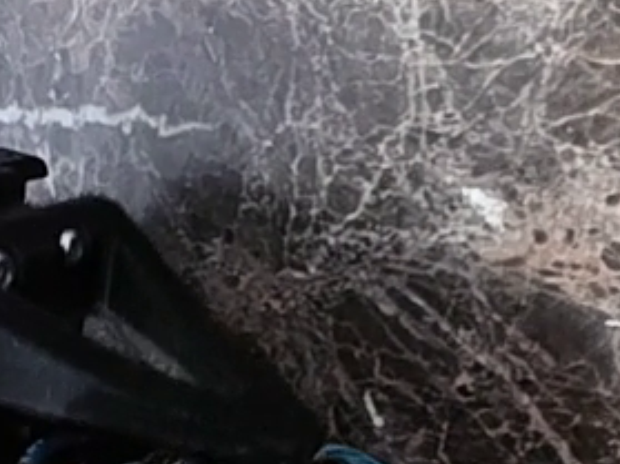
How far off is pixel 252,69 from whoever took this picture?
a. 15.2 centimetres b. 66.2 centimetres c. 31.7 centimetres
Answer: a
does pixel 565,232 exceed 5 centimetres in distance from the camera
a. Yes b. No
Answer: a
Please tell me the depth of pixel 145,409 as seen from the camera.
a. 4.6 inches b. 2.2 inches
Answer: a
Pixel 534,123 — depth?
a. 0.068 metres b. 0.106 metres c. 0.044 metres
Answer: b
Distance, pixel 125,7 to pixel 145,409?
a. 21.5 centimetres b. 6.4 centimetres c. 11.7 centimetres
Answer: c
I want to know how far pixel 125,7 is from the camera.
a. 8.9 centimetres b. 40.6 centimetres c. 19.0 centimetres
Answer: c
